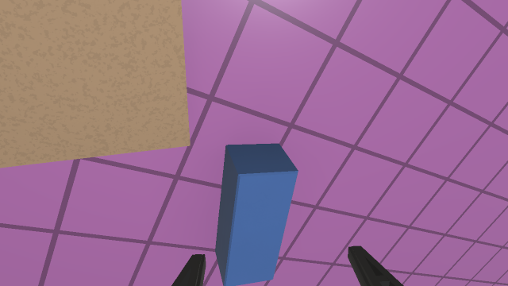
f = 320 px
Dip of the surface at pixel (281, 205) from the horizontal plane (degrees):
0 deg
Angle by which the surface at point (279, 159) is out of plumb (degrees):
0 deg
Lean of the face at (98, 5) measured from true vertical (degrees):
80 deg
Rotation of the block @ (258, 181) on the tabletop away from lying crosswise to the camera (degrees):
82 deg
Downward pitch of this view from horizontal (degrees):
56 deg
